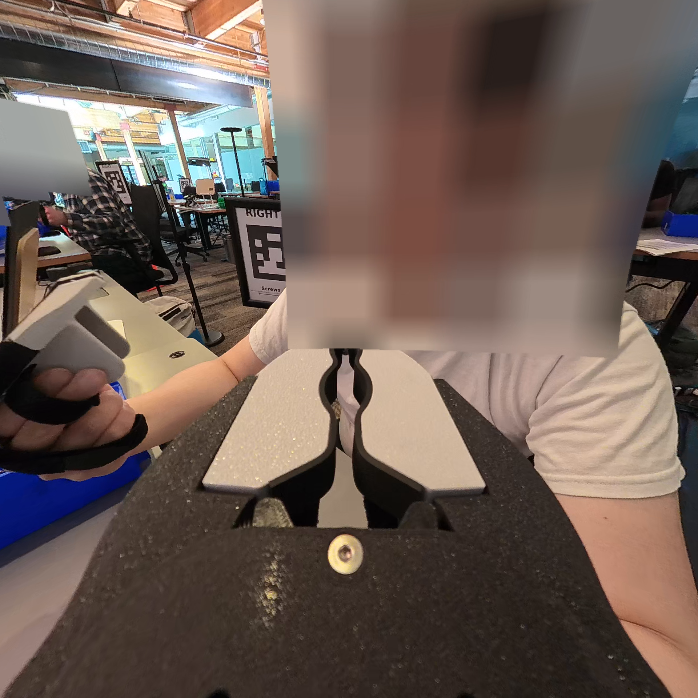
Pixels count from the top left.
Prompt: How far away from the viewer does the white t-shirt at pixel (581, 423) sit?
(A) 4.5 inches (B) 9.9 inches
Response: (B) 9.9 inches

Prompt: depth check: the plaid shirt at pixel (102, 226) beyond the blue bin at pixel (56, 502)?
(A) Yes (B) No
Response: (A) Yes

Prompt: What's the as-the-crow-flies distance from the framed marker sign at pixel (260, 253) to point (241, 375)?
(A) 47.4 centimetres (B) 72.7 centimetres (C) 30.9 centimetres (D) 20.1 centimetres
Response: (A) 47.4 centimetres

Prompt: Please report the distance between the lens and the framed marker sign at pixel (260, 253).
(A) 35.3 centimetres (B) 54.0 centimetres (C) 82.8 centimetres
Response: (C) 82.8 centimetres

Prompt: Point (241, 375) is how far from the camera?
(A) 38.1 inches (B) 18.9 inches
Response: (B) 18.9 inches

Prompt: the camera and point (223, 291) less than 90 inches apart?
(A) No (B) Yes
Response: (A) No

